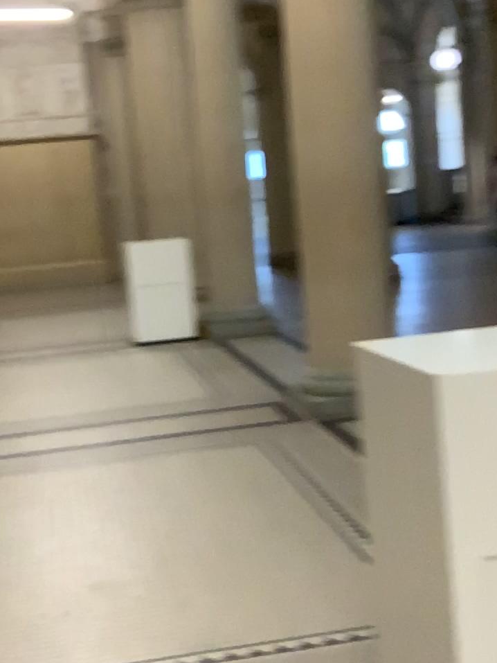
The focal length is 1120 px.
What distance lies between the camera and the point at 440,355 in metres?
2.61

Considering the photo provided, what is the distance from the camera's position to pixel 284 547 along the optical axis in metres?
4.43

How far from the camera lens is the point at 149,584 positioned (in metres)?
4.14

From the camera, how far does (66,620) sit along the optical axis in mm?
3864

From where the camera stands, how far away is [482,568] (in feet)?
8.22

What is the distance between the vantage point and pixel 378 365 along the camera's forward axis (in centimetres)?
274
